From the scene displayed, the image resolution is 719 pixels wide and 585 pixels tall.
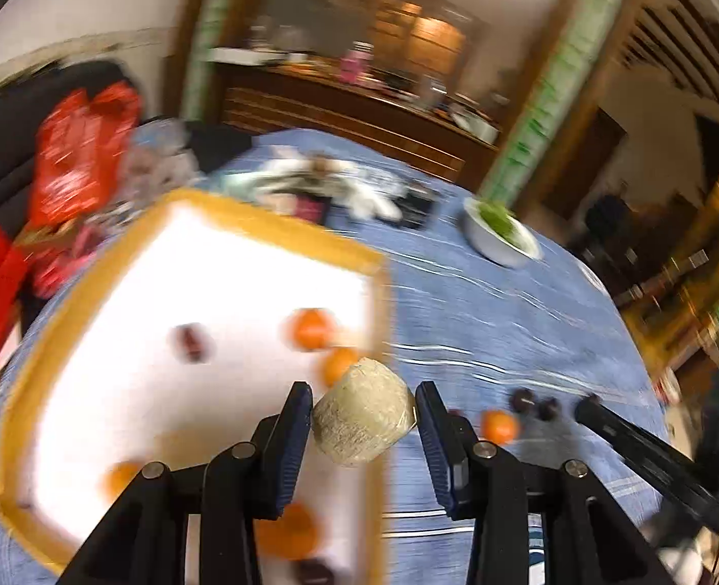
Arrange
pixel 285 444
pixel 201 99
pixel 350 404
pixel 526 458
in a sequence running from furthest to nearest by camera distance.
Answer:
pixel 201 99
pixel 526 458
pixel 350 404
pixel 285 444

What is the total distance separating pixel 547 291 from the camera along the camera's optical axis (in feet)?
1.596

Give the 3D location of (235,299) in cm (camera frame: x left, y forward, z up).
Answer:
(10.5, 25.2, -0.5)

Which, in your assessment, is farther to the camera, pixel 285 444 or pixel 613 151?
pixel 613 151

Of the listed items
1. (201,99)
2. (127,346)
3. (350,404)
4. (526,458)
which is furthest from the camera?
(201,99)

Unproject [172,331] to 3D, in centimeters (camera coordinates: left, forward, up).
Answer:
(14.3, 20.8, -2.8)

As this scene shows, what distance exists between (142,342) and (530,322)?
0.448 meters

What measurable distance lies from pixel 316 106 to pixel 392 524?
1212mm

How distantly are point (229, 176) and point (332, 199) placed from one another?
0.118m

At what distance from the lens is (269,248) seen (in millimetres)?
304

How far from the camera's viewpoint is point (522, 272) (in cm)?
49.7

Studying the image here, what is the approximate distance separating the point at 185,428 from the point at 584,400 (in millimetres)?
292

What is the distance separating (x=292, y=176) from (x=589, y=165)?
5104 millimetres

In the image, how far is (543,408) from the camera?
27.2 cm

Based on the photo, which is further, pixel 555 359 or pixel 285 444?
pixel 555 359

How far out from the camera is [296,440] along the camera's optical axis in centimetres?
8.7

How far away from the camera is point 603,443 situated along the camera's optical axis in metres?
0.273

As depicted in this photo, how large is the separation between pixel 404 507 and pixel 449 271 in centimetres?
29.9

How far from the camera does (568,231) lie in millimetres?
3720

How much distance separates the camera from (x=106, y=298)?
191 mm

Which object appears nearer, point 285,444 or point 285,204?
point 285,444

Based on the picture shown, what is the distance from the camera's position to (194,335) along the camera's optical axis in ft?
0.650

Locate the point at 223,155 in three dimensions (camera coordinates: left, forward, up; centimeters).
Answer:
(45.8, 91.9, 46.5)
